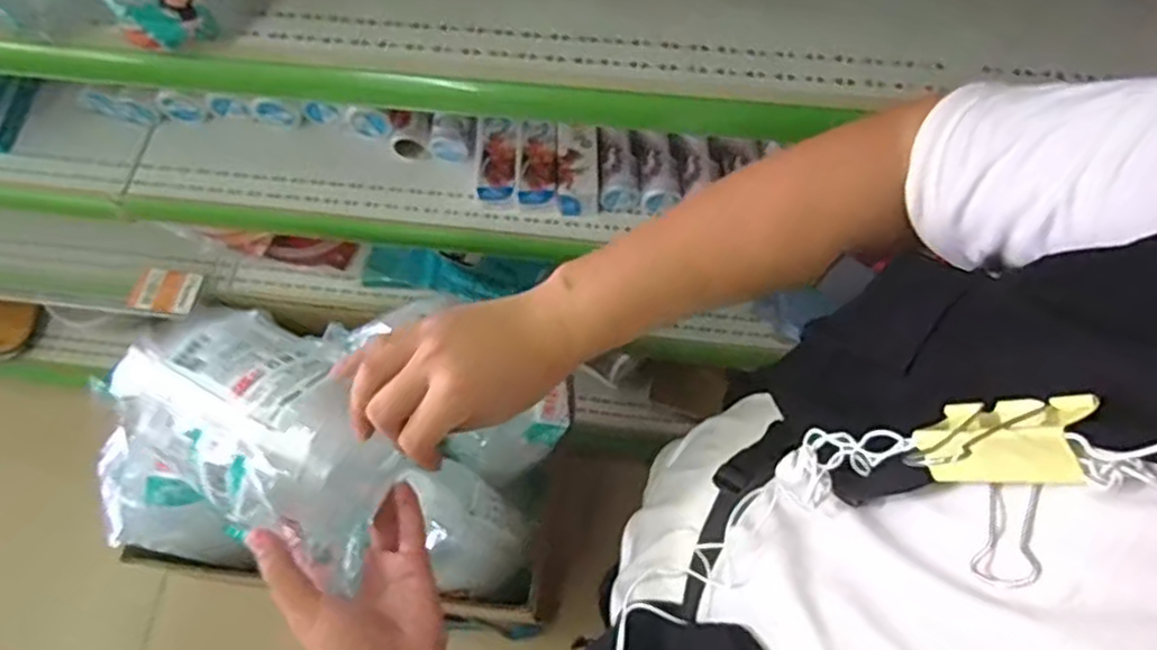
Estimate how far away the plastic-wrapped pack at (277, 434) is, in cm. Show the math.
Endpoints: (117, 362), (367, 548)
Real span ≈ 21.9 cm
Span in the image = sqrt((367 - 117)^2 + (548 - 362)^2) = 312 px
Focal length ≈ 750 px
Depth = focal length * real span / span in the image = 750 * 21.9 / 312 = 52.6 cm
